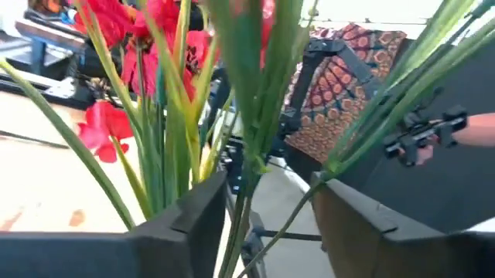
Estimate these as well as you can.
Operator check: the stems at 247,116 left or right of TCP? From what I can see, left.
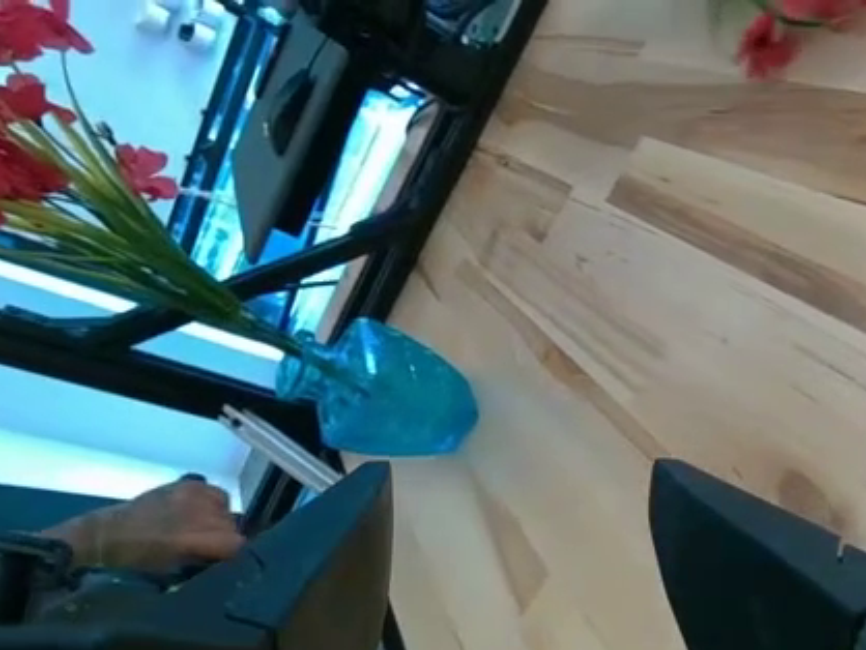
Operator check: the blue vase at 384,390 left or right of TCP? From what I can see, left.
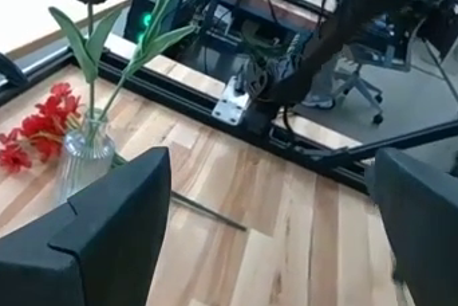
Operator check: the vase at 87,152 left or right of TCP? From what I can see, left.
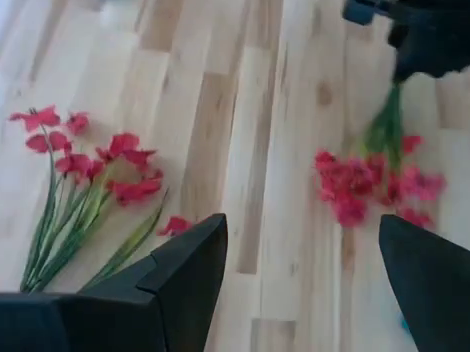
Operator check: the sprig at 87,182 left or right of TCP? From what I can see, left.
